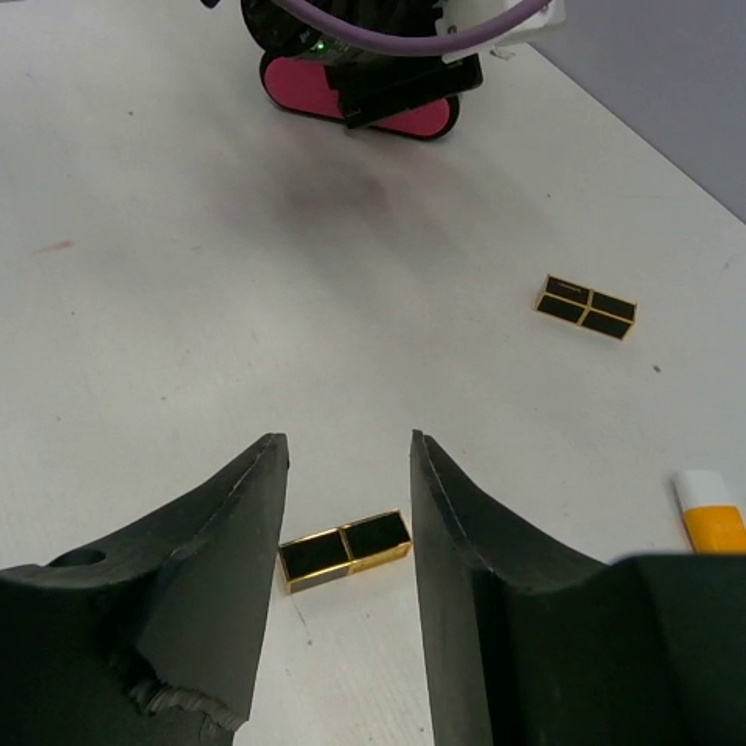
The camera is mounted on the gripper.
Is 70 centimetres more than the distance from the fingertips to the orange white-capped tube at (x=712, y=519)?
Yep.

